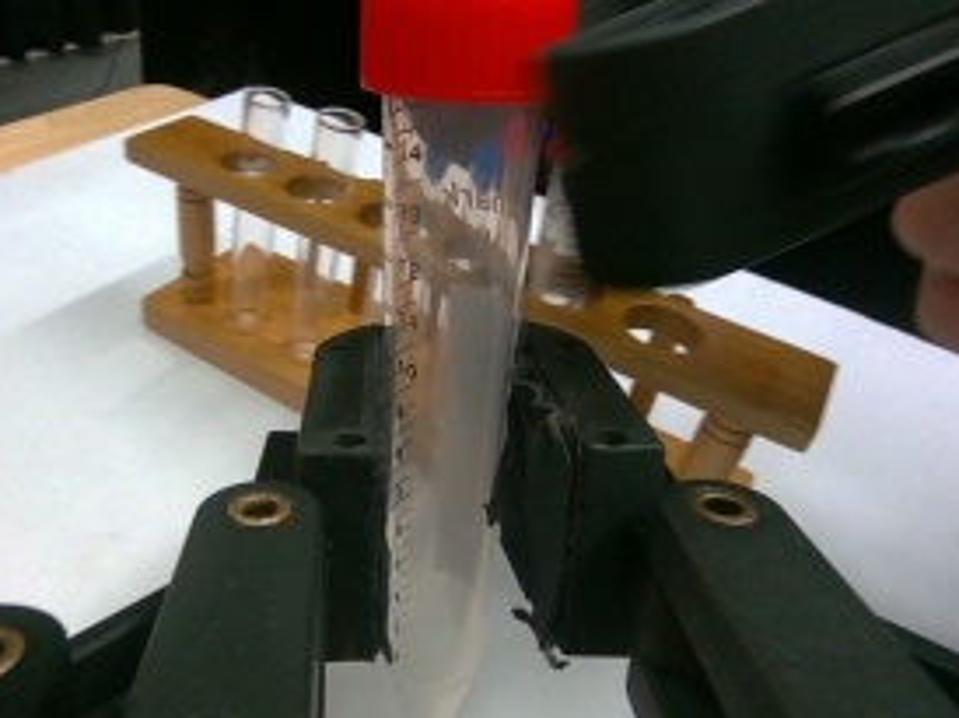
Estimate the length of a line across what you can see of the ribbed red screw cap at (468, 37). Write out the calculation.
Physical size ≈ 1.8 cm
Opposite edges: (363, 33), (563, 41)
Apparent size = sqrt((563 - 363)^2 + (41 - 33)^2) = 200 px
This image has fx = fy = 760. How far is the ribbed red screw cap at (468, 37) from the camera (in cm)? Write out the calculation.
Depth = focal length * physical size / apparent size = 760 * 1.8 / 200 = 6.8 cm
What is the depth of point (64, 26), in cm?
221.8
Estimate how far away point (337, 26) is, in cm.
118.5
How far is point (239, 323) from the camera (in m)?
0.31
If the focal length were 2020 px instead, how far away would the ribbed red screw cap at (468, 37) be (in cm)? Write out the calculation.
Depth = focal length * physical size / apparent size = 2020 * 1.8 / 200 = 18.2 cm
